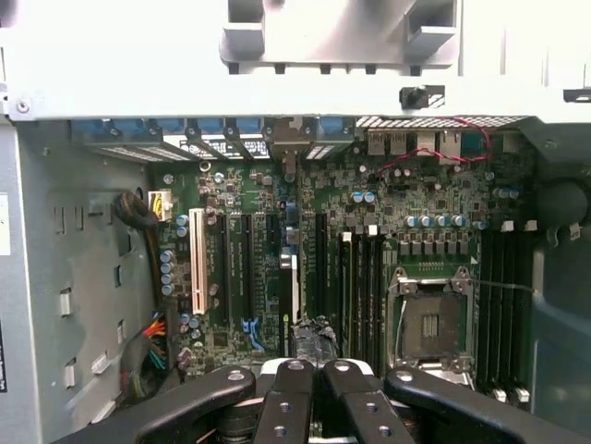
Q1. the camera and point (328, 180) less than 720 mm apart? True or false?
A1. True.

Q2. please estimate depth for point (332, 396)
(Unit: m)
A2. ~0.099 m.

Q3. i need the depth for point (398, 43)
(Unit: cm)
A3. ~31.3 cm.

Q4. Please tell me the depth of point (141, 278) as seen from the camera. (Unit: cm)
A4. ~28.6 cm.

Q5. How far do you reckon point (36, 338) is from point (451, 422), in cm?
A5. ~17.4 cm.

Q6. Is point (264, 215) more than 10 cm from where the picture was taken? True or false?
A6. True.

